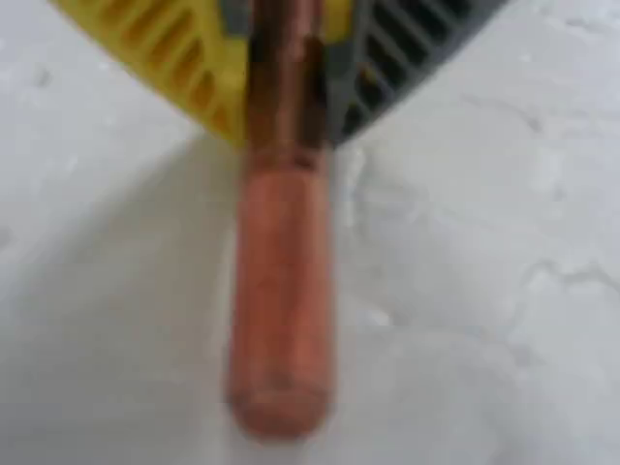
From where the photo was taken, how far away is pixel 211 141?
4.59 inches

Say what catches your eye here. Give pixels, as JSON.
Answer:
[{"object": "bolt", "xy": [282, 292]}]
